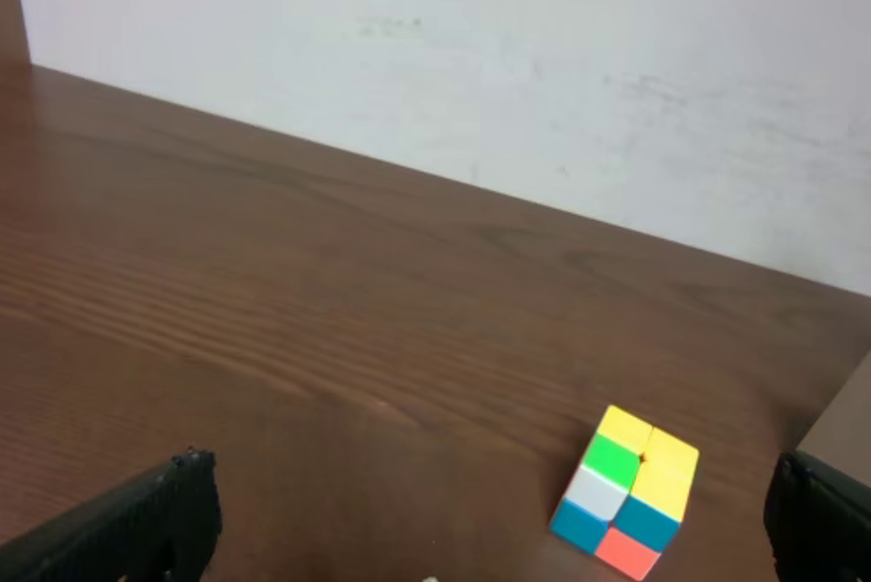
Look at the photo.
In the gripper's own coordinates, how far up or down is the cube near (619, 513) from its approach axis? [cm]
down 13.8
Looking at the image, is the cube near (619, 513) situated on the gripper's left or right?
right
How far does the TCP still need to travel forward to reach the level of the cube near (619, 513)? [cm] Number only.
11.6
